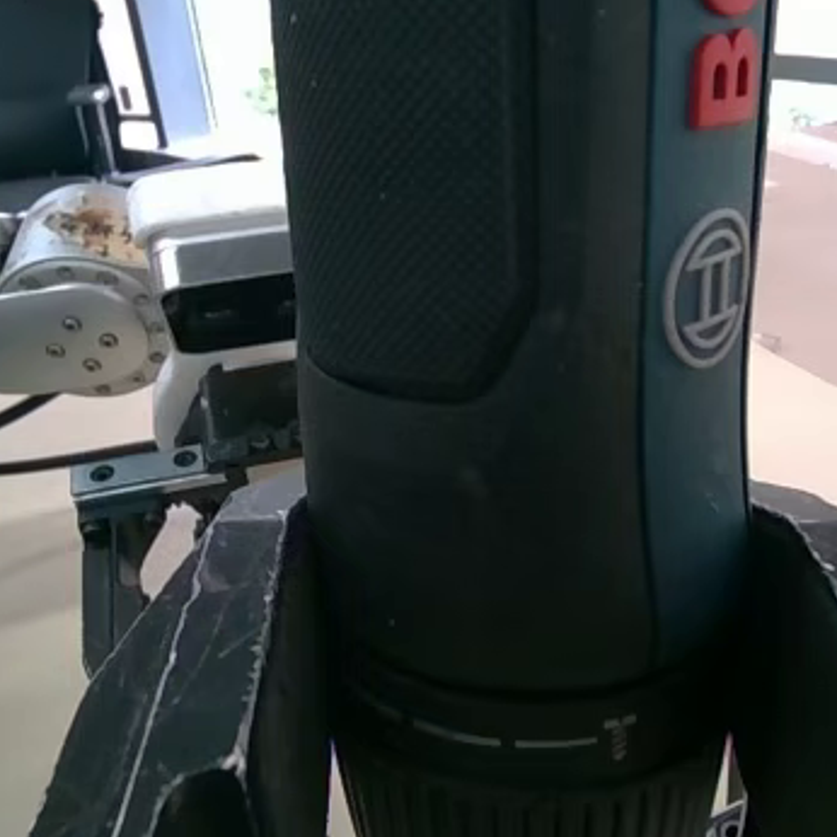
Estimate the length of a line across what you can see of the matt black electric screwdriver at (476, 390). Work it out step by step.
Physical span ≈ 3.4 cm
Endpoints: (301, 390), (743, 390)
Span in the image = 743 − 301 = 442 px
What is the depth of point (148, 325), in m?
0.29
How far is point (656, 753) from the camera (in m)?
0.08
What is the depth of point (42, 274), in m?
0.28
